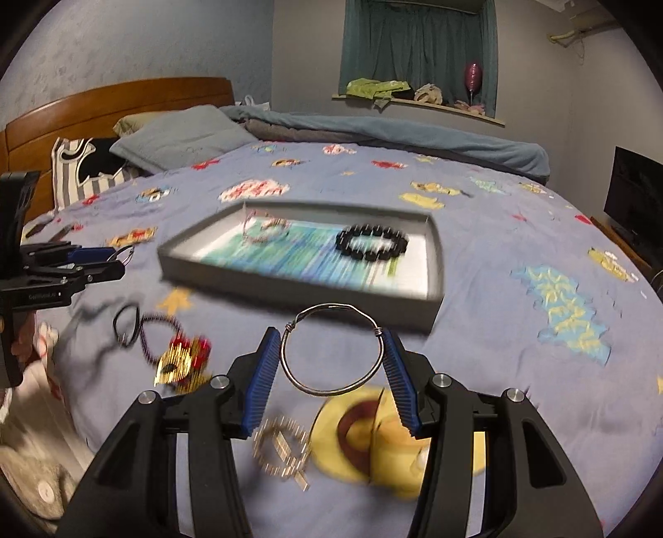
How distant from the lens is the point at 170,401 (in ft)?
0.220

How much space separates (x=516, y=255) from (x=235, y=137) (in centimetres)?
127.7

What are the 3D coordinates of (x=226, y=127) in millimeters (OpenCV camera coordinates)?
(-531, -755, 1109)

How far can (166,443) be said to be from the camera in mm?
54

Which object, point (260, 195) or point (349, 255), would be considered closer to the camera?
point (349, 255)

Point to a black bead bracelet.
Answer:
(372, 243)

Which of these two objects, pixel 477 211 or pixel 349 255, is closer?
pixel 349 255

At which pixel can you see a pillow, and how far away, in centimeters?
[182, 137], 85.6 centimeters

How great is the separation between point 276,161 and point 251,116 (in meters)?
0.717

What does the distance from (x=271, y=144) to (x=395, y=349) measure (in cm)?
118.6

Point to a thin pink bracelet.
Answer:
[265,230]

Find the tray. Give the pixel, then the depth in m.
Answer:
(298, 290), 0.194 m

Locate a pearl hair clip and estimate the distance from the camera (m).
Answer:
(282, 453), 0.125 m

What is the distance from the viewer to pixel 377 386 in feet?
0.501

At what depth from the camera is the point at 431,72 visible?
1973 mm

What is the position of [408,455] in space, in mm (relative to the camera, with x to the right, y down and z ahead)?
(47, 107, 114)

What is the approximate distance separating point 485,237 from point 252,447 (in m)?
0.392

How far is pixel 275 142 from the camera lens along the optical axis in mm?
1202

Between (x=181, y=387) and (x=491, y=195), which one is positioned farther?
(x=491, y=195)

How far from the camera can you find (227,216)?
36.3 cm

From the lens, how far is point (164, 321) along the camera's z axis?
0.210m

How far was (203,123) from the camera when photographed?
100.0 cm
